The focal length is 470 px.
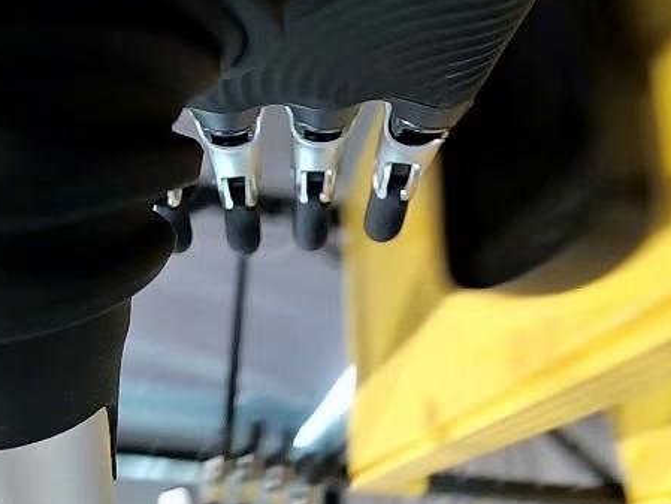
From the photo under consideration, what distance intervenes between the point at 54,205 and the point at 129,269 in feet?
0.05

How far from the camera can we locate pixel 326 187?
0.18m

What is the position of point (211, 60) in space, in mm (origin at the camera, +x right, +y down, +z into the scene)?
(-16, -25, 65)

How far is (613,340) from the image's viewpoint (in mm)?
242

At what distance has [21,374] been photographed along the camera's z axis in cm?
5.9

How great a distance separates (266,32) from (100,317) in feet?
0.15

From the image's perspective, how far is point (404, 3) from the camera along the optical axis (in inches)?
3.14

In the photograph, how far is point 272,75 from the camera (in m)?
0.09

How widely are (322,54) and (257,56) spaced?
0.02 metres

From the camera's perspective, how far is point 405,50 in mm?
92

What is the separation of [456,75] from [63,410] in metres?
0.09

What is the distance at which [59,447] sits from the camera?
0.227 feet

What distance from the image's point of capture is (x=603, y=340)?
0.25m

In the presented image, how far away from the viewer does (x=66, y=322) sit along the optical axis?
5.7 centimetres

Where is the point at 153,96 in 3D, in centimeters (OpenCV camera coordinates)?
(-2.2, -1.8, 5.8)

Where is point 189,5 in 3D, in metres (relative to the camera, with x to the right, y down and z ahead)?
(-0.017, -0.028, 0.058)

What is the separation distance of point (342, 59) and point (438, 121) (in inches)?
1.63
